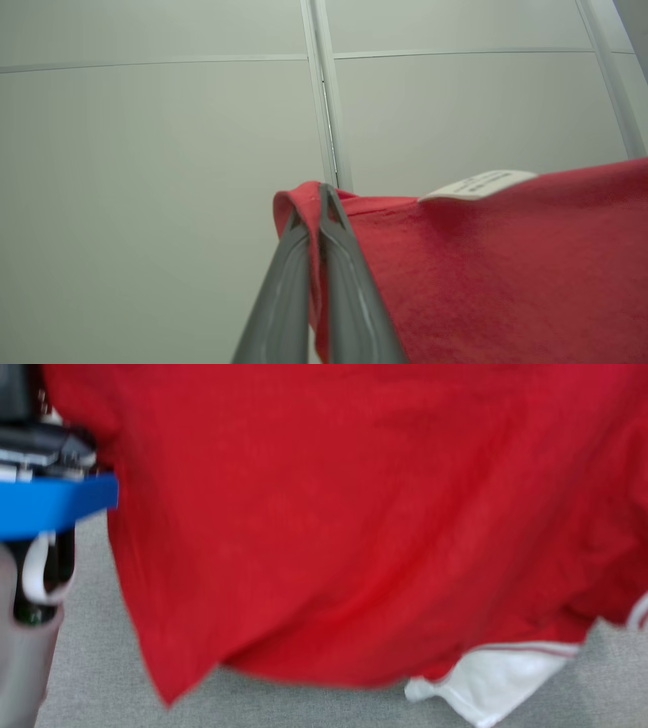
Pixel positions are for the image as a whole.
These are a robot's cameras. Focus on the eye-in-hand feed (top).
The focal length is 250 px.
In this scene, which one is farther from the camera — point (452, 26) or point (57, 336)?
point (452, 26)

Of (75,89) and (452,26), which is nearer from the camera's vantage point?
(75,89)

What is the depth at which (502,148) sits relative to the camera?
0.720 meters

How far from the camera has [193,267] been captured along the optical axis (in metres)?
0.566

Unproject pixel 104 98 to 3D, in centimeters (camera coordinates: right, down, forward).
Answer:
(-54.2, -18.5, 59.3)

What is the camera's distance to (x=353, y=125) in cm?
68.9

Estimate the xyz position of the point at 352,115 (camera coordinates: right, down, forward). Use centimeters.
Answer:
(8.1, -16.0, 69.3)

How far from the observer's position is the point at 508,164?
2.337 feet

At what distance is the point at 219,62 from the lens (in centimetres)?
66.1

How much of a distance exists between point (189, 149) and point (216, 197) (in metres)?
0.135

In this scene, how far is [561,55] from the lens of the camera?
2.577ft

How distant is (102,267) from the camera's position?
0.538m

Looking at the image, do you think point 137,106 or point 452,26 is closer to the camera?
point 137,106

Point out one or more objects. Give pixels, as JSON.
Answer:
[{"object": "garment", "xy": [485, 274]}, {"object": "white label", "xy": [478, 183]}]

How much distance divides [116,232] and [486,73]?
108.8 cm

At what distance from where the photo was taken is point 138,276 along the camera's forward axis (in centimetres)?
54.7

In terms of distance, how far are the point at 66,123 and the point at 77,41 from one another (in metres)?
0.226

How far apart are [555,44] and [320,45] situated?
2.622 ft
